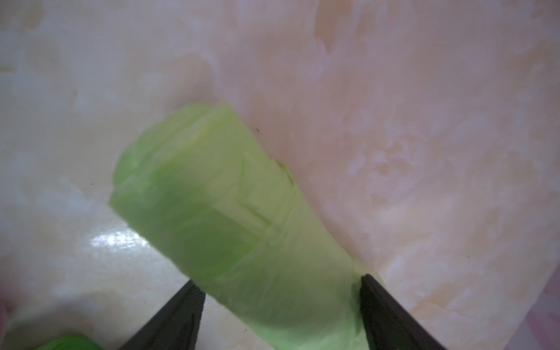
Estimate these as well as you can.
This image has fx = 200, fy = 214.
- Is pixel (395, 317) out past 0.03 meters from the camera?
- Yes
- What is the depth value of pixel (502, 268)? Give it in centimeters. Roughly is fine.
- Pixel (502, 268) is at a depth of 16 centimeters.
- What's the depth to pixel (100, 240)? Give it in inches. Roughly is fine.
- The depth of pixel (100, 240) is 4 inches.
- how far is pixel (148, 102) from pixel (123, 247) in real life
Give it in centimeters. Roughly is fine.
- As the crow flies, pixel (123, 247) to pixel (148, 102) is 7 centimeters.
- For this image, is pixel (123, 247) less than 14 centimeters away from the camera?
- Yes
